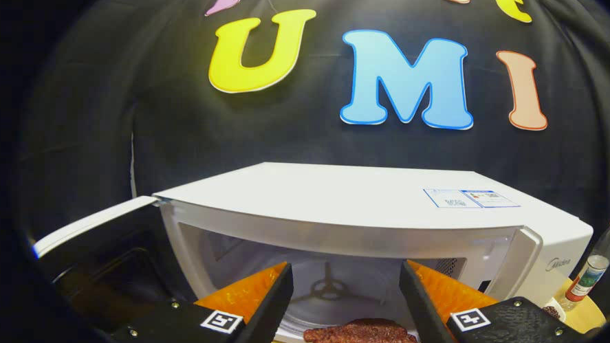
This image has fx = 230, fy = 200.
Which one is more distant from the lens: the spot at <288, 42> or the spot at <269, 312>? Reply in plain English. Between the spot at <288, 42> and the spot at <269, 312>, the greater distance from the camera belongs to the spot at <288, 42>.
distance from camera to the spot at <320, 102>? Measure in cm. Reply in plain English. The scene depth at the spot at <320, 102> is 51.8 centimeters.
Estimate, in the real 3D scene, the distance from the spot at <269, 312> to the spot at <523, 190>. Measure in cm. Reply in plain English. A straight line from the spot at <269, 312> to the spot at <523, 190> would be 64.4 centimeters long.
If I'm looking through this camera, how far away is the spot at <362, 141>? Measure in cm. Reply in plain English. The spot at <362, 141> appears at a camera distance of 50.7 centimeters.
The spot at <345, 293> and the spot at <523, 190>: how much farther off is the second one? Measure in cm. Reply in plain English. From the camera, the spot at <523, 190> is more distant than the spot at <345, 293> by 9.7 centimeters.
What is the depth value of the spot at <517, 189>? Measure in cm. Reply in plain English. The range from the camera to the spot at <517, 189> is 38.3 centimeters.
Tell me how far it is between the spot at <320, 102> and the spot at <517, 189>. Measure in cm. Reply in plain English. The 3D distance between the spot at <320, 102> and the spot at <517, 189> comes to 57.5 centimeters.
